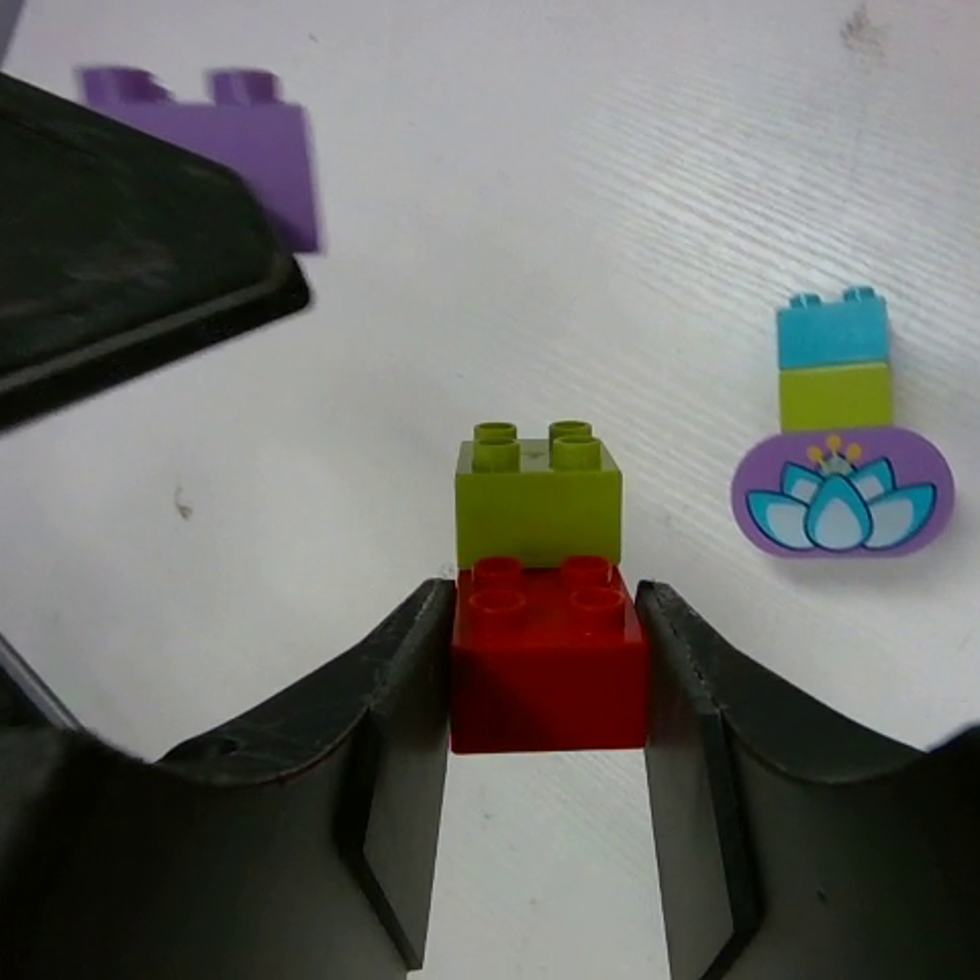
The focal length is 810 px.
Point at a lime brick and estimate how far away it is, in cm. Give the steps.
Position in the image: (537, 501)
Edge pixels: (456, 496), (621, 496)
Span in the image = 621 - 456 = 165 px
True span ≈ 3.1 cm
Depth = focal length * true span / span in the image = 810 * 3.1 / 165 = 15.2 cm
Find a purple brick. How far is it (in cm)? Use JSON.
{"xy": [248, 131], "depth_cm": 10.1}
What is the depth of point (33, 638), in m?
0.450
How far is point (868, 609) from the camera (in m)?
0.260
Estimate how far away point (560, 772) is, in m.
0.305
